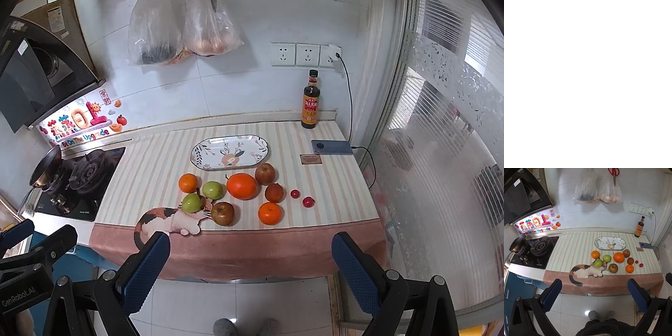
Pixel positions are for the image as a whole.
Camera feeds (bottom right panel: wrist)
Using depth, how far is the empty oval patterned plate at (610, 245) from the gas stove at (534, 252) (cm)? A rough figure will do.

My estimate is 72 centimeters.

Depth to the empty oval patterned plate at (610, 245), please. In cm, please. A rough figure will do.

I'd estimate 67 centimeters.

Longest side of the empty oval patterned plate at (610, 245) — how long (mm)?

About 274 millimeters, I think.

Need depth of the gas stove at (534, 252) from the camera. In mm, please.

It's 609 millimeters away.

